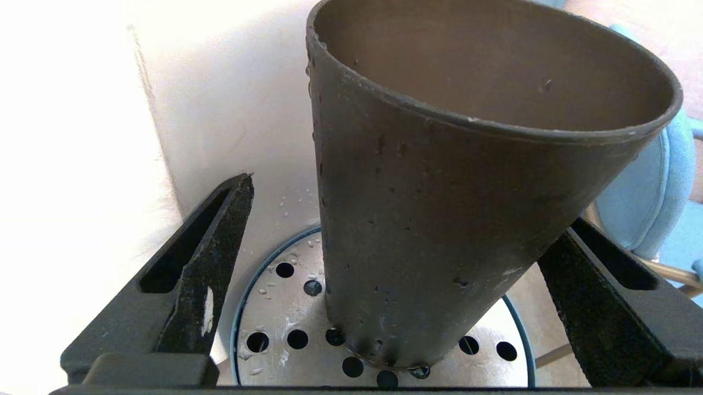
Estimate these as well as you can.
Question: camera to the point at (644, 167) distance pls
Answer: I'd estimate 53.3 cm.

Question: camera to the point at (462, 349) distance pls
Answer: I'd estimate 16.2 cm.

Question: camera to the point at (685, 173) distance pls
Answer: I'd estimate 49.0 cm.

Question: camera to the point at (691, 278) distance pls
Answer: I'd estimate 55.1 cm.

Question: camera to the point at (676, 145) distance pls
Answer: I'd estimate 48.8 cm.

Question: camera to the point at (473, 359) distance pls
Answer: I'd estimate 15.4 cm.

